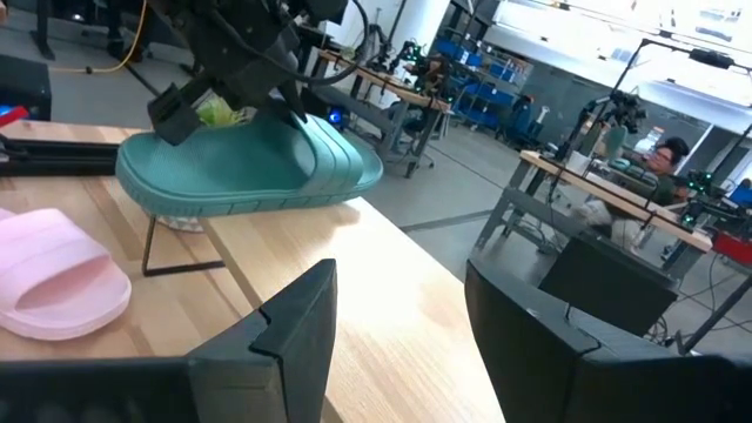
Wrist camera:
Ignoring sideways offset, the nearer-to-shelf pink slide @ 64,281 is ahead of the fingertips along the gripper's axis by 20 centimetres.
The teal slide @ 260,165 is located 29 centimetres from the end effector's fingertips.
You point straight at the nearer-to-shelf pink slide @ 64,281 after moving 29 centimetres left and 12 centimetres down.
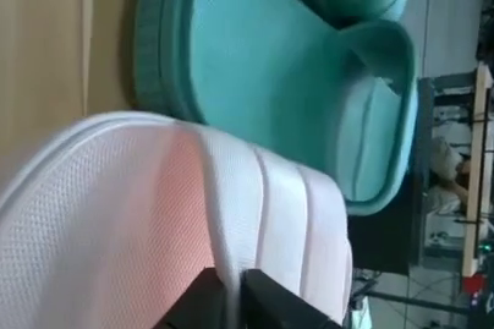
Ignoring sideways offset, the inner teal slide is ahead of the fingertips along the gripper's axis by 9 centimetres.
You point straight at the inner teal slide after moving 1 centimetre right and 5 centimetres up.
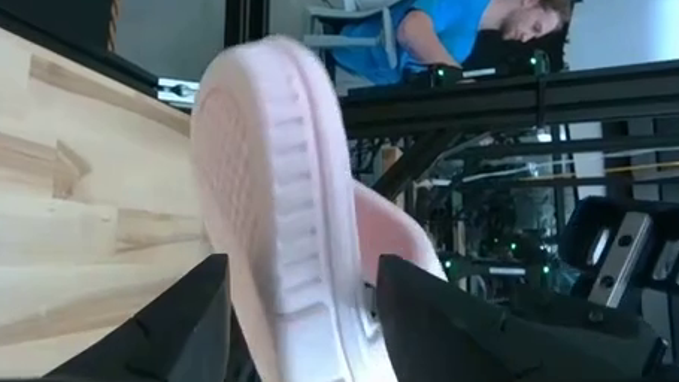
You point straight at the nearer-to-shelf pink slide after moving 0 centimetres left and 1 centimetre up.
